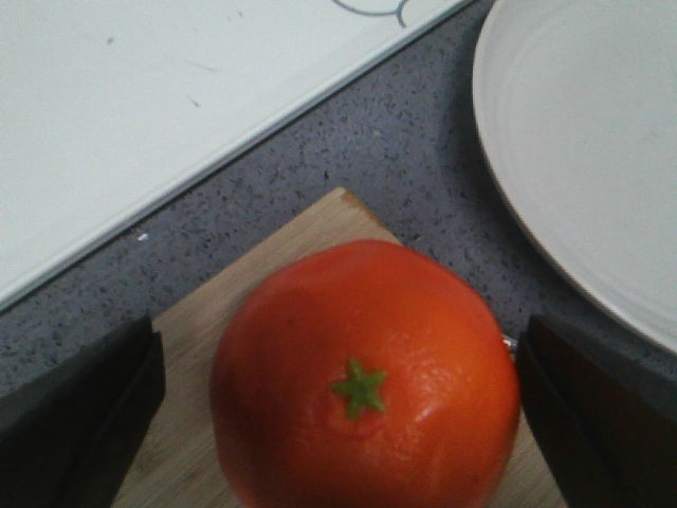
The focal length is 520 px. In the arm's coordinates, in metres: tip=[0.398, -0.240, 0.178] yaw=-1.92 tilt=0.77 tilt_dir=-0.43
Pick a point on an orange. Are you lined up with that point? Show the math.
Orange: pixel (365, 391)
Going straight down, the gripper lands at: (337, 381)
Gap right in the picture ≈ 0.003 m
Gap up in the picture ≈ -0.004 m
Picture right, in the arm's axes = (cos(yaw), sin(yaw)) = (cos(-1.92), sin(-1.92)) = (-0.342, -0.940)
Picture up, in the arm's axes = (-sin(yaw), cos(yaw)) = (0.940, -0.342)
Move = gap right × picture right + gap up × picture up = 0.003 × (-0.342, -0.940) + (-0.004) × (0.940, -0.342) = (-0.005, -0.001) m
Target = tip + move = (0.398, -0.240) + (-0.005, -0.001) = (0.393, -0.241) m
Length of the move = √((-0.005)² + (-0.001)²) = 0.005 m
Lined up (within 0.02 m)? 0.005 < 0.02, so yes
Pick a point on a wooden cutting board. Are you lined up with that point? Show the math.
Wooden cutting board: pixel (175, 471)
Going straight down, the gripper lands at: (337, 381)
Gap right in the picture ≈ -0.039 m
Gap up in the picture ≈ -0.019 m
Picture right, in the arm's axes = (cos(yaw), sin(yaw)) = (cos(-1.92), sin(-1.92)) = (-0.342, -0.940)
Picture up, in the arm's axes = (-sin(yaw), cos(yaw)) = (0.940, -0.342)
Move = gap right × picture right + gap up × picture up = -0.039 × (-0.342, -0.940) + (-0.019) × (0.940, -0.342) = (-0.005, 0.043) m
Target = tip + move = (0.398, -0.240) + (-0.005, 0.043) = (0.393, -0.197) m
Length of the move = √((-0.005)² + 0.043²) = 0.043 m
Lined up (within 0.02 m)? 0.043 ≥ 0.02, so no
